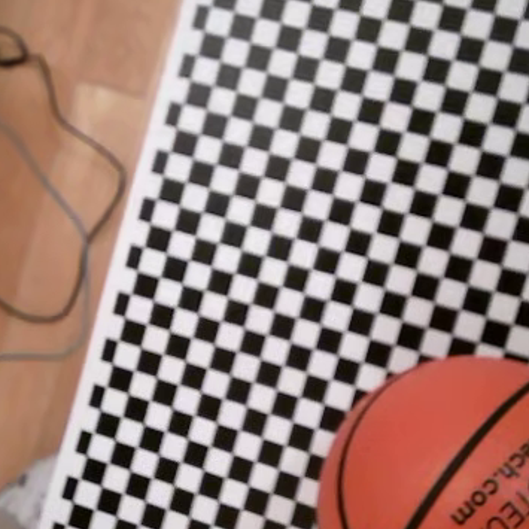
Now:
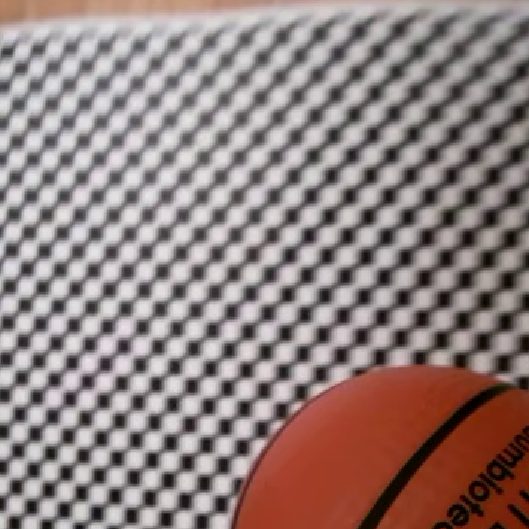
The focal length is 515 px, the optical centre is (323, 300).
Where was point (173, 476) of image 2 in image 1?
hidden
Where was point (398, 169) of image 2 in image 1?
out of view
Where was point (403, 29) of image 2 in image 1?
out of view
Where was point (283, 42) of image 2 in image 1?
out of view
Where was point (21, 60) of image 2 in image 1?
out of view
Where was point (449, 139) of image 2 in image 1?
out of view
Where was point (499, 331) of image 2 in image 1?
out of view
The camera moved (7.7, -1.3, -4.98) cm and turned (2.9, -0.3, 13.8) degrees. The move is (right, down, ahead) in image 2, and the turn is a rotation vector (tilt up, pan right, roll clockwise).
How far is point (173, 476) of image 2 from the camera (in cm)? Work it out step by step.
Same point in image 1: hidden, so can't triangulate
Estimated depth ≈ 18.7 cm
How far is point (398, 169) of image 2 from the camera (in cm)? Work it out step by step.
Same point in image 1: out of view, so can't triangulate
Estimated depth ≈ 17.6 cm
